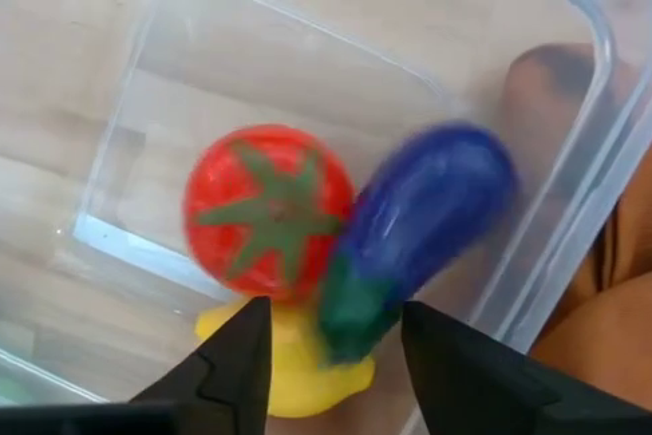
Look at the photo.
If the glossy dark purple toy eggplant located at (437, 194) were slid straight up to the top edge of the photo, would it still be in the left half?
no
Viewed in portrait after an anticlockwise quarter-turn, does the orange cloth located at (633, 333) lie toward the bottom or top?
top
